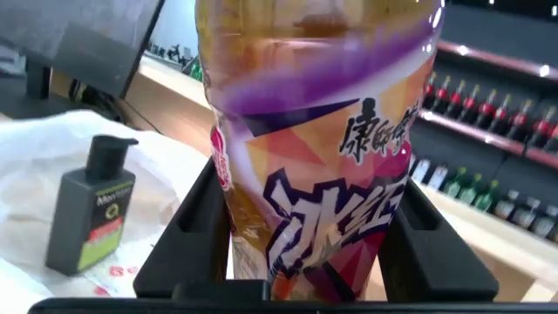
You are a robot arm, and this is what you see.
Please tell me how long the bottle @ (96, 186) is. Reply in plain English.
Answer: The longest side of the bottle @ (96, 186) is approximately 14.0 centimetres.
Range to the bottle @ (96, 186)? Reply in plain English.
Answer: The z-distance from the camera to the bottle @ (96, 186) is 25.9 centimetres.
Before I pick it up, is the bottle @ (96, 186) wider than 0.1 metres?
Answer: no
